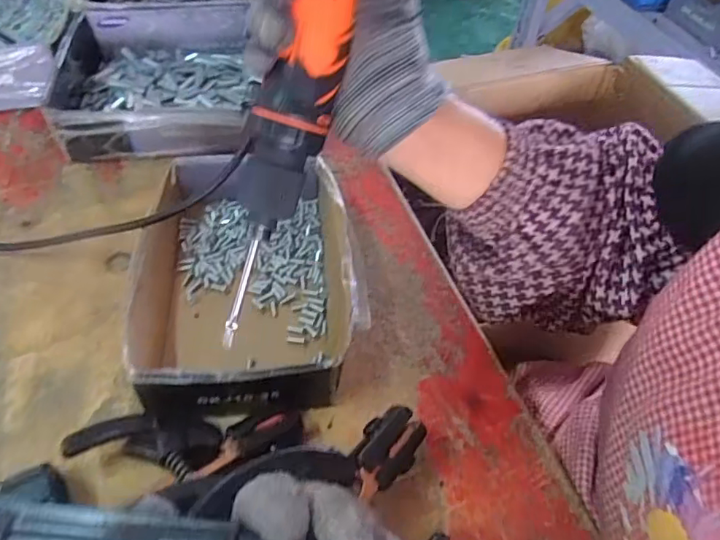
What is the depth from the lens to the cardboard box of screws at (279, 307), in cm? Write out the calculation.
Opposite edges: (221, 156), (221, 414)
Actual size across the view ≈ 19.1 cm
Size in pixels = 414 − 156 = 258 px
Focal length ≈ 540 px
Depth = focal length × actual size / size in pixels = 540 × 19.1 / 258 = 40.0 cm
